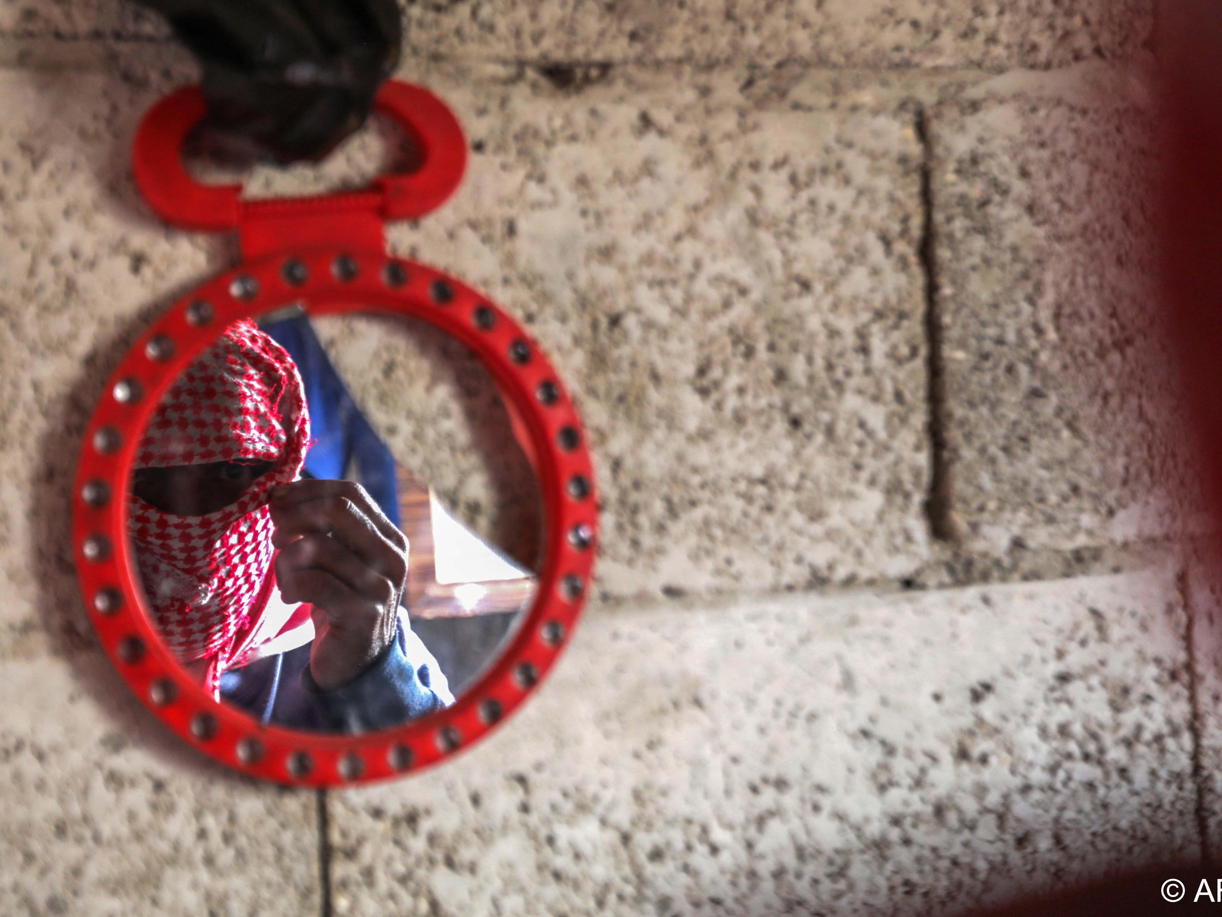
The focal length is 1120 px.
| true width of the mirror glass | 6.4 inches |
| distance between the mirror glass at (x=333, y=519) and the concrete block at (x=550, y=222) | 5.9 inches |
